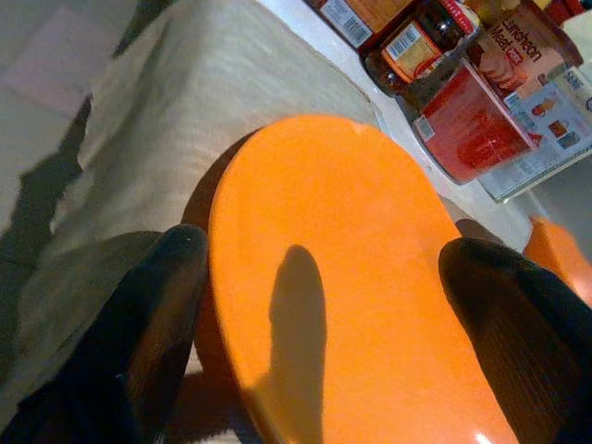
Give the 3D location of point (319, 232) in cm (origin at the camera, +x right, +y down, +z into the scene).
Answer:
(0.9, 0.4, 16.9)

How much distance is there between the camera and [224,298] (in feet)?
0.36

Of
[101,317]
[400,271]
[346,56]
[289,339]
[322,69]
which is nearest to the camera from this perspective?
[101,317]

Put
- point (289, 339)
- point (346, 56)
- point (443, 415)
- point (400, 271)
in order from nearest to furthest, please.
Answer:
point (289, 339), point (443, 415), point (400, 271), point (346, 56)

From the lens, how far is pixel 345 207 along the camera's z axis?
0.642ft

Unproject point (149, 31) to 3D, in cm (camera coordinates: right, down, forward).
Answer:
(-11.4, -14.5, 28.0)

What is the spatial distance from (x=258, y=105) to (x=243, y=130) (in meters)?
0.03

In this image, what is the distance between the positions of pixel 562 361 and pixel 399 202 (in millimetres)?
183

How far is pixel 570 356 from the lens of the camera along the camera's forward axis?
0.06 m

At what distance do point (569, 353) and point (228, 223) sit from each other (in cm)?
9.9

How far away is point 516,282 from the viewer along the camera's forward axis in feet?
0.24

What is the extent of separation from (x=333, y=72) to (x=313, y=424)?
27.8 cm

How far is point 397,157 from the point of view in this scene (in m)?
0.25

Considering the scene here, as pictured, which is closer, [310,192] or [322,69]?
[310,192]

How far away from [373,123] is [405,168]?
0.08 meters

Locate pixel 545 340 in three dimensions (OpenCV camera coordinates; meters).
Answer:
(0.044, 0.021, 0.066)

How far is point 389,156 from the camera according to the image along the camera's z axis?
0.25 m

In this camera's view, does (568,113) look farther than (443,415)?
Yes

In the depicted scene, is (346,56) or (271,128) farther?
(346,56)

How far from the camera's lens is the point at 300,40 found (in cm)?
30.7

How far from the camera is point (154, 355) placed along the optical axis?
6.7 cm

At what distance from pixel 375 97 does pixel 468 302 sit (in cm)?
34.4

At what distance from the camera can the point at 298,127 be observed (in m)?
0.19
